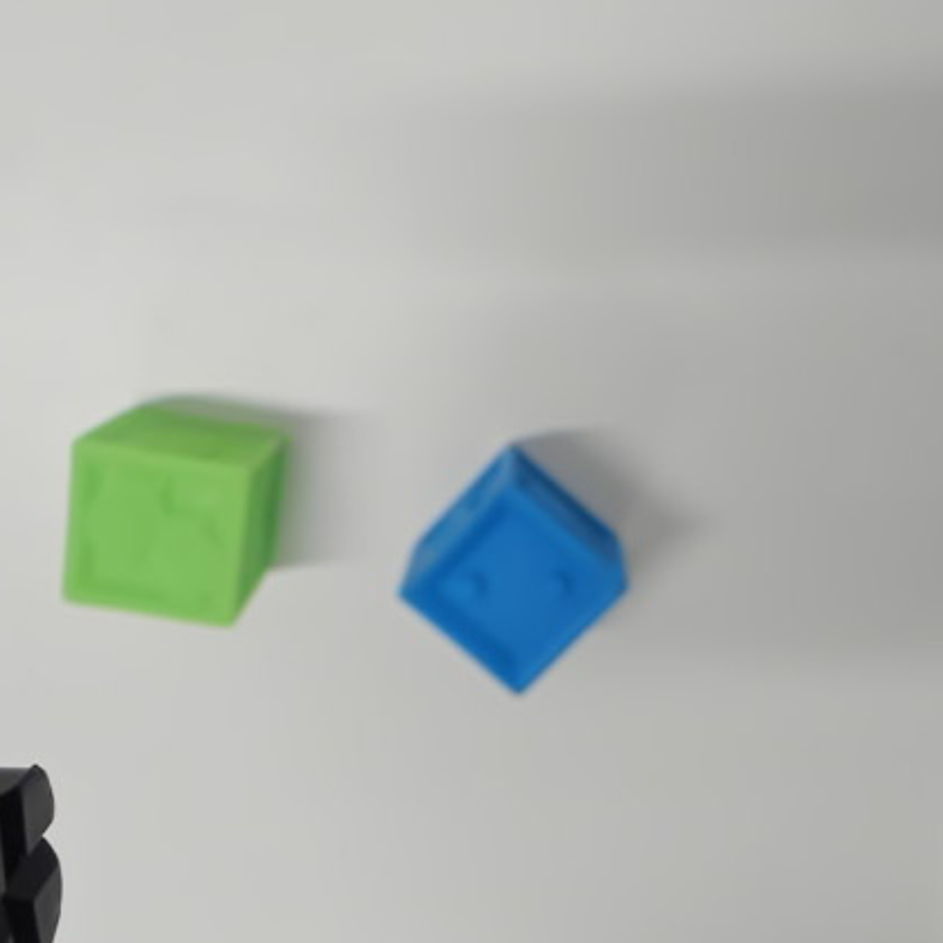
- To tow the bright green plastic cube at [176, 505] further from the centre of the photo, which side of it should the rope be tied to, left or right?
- Left
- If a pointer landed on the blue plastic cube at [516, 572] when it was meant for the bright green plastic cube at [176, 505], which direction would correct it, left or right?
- Left
